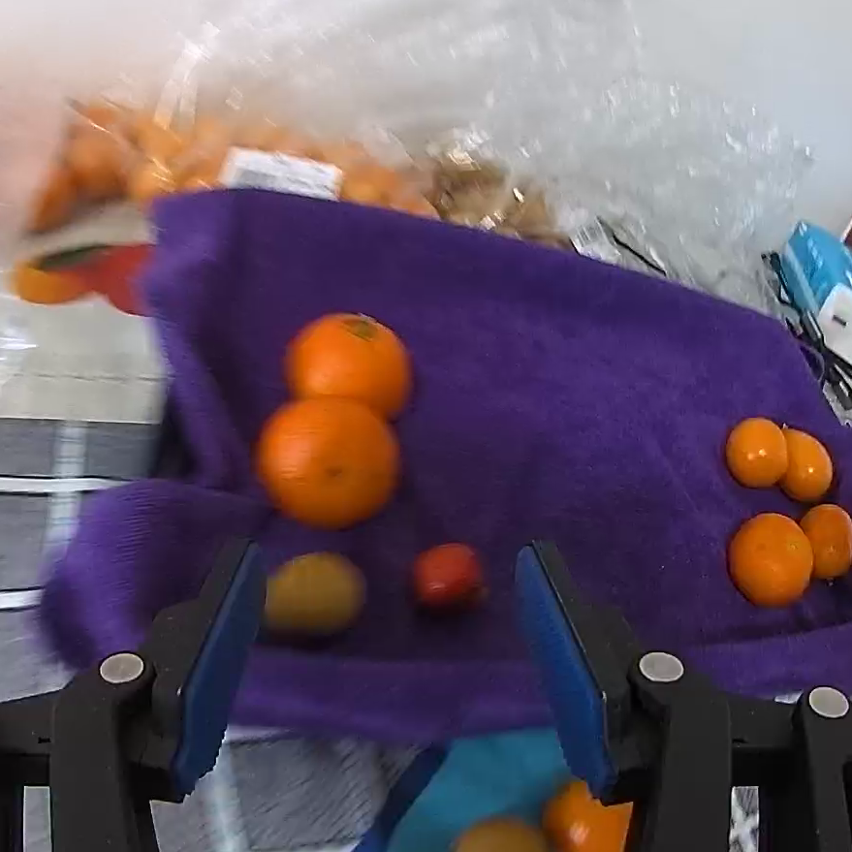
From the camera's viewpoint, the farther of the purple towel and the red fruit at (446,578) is the purple towel.
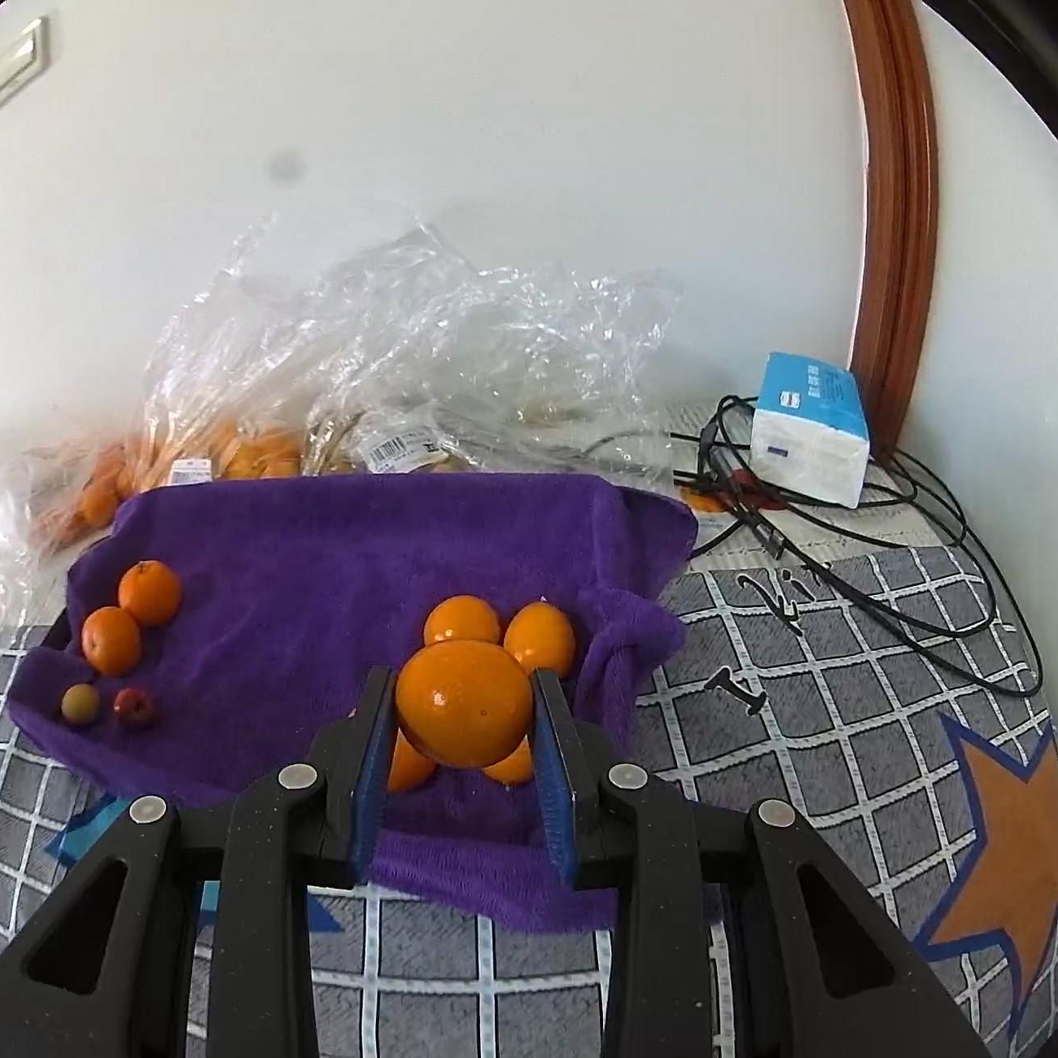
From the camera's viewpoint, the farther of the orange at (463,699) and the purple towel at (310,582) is the purple towel.
